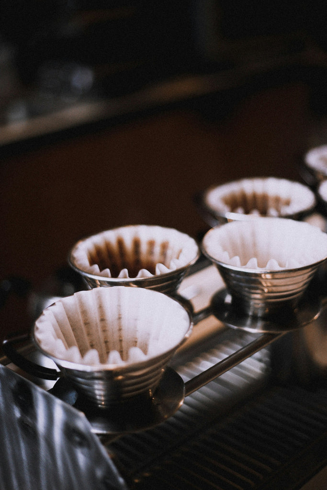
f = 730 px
how far away is the metal bar seen at (230, 362) from the white paper filter seen at (112, 326)
Reply in plain English.
The segment joining the white paper filter seen at (112, 326) and the metal bar seen at (230, 362) has a length of 9.2cm.
Say how far the point at (214, 340) is from the point at (19, 411). Reply in plain English.
Going straight from the point at (214, 340) to the point at (19, 411) covers 21.9cm.
Has the metal bar seen at (230, 362) got more than 30cm of space between it and the camera?
Yes
Checking: how far is the white paper filter seen at (112, 326) from my camera right now? Reply in plain English.
Along the camera's viewing axis, the white paper filter seen at (112, 326) is 54.6cm out.
Camera distance of the point at (19, 411)? Reply in plain English.
The z-distance from the camera to the point at (19, 411) is 51.2cm.
